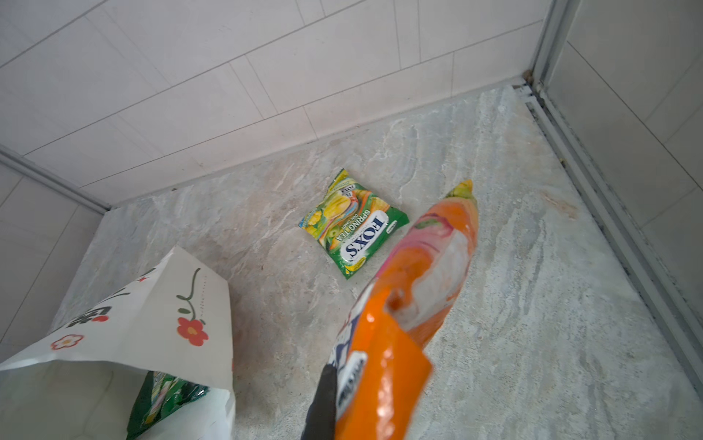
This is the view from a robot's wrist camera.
To put the paper bag located at (159, 326) where the packet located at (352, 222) is, should it go right or left in the photo?
right
The packet doesn't move, so does the paper bag located at (159, 326) have to travel farther from the camera or closer to the camera to get to it?
farther
I'm curious, is the packet narrower than 30cm? Yes or no?
Yes.
